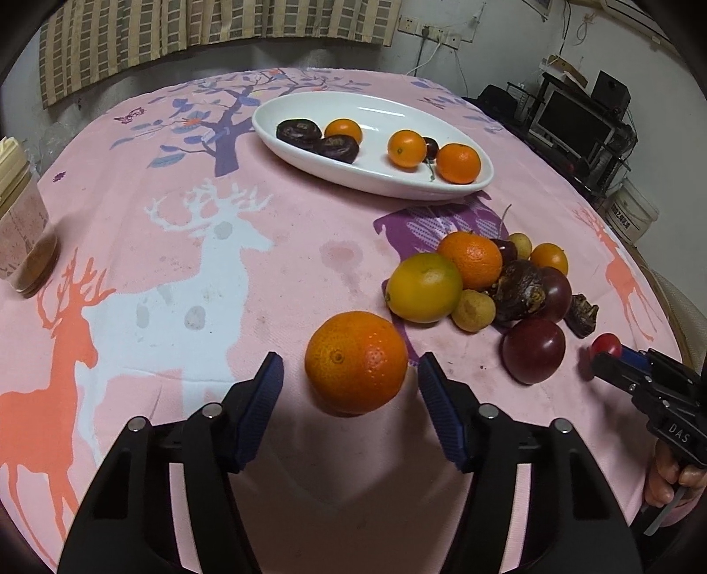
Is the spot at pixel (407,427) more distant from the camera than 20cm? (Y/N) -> N
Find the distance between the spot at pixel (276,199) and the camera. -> 18.9cm
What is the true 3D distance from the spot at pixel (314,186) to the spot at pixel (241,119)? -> 19.2cm
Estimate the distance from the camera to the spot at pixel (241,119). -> 27.7cm
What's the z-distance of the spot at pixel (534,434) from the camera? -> 6.4cm
